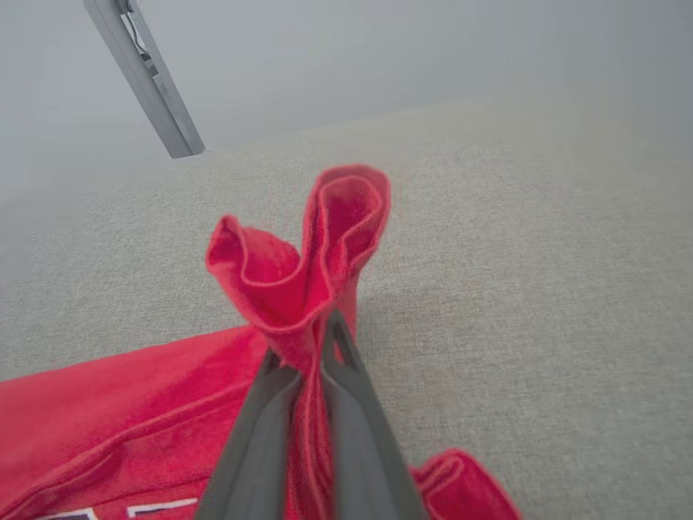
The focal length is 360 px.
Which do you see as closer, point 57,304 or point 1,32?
point 57,304

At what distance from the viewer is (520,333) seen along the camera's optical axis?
16.0cm

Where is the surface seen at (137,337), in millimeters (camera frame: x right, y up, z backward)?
(-112, -42, -178)

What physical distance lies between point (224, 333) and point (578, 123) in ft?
0.915

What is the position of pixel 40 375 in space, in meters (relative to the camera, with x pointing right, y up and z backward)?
(-0.163, -0.061, -0.167)

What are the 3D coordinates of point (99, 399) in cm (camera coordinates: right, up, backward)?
(-11.6, -6.5, -15.0)

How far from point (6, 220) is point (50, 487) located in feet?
1.117

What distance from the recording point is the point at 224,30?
1.718 ft

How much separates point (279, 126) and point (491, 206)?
1.615ft

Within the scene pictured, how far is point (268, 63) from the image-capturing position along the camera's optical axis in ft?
1.827

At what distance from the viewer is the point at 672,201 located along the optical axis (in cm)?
20.3

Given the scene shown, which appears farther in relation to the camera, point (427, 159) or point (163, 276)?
point (427, 159)

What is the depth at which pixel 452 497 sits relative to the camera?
11.8 centimetres

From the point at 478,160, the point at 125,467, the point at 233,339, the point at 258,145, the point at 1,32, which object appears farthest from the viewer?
the point at 1,32

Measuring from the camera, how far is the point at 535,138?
266 millimetres

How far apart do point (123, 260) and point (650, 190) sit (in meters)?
0.321

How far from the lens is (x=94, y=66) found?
53.8cm

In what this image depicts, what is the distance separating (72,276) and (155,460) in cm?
16.6

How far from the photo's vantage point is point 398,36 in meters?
0.535

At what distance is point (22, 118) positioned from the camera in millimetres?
586

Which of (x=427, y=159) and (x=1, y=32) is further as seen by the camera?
(x=1, y=32)

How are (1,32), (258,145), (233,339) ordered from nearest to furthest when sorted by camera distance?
(233,339) → (258,145) → (1,32)

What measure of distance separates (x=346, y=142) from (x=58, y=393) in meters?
0.264
